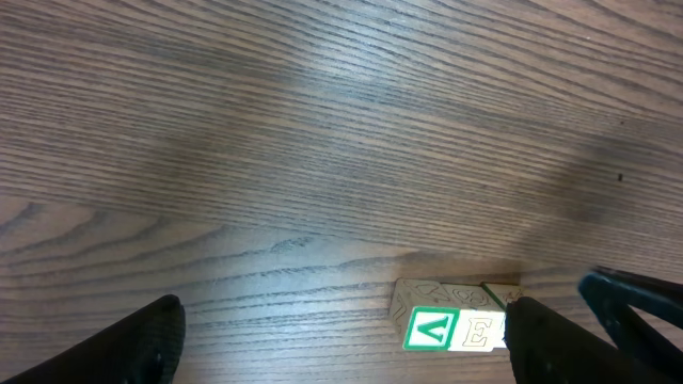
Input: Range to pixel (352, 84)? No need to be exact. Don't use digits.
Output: Eighteen centimetres
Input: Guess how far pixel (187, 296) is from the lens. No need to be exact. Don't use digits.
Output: Twenty centimetres
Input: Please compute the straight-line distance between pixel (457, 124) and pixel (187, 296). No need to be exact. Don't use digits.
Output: Nineteen centimetres
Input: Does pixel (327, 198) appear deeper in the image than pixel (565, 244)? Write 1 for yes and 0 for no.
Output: 0
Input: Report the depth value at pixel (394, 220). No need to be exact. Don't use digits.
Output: Twenty-one centimetres
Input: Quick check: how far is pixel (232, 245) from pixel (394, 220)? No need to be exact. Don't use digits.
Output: Ten centimetres
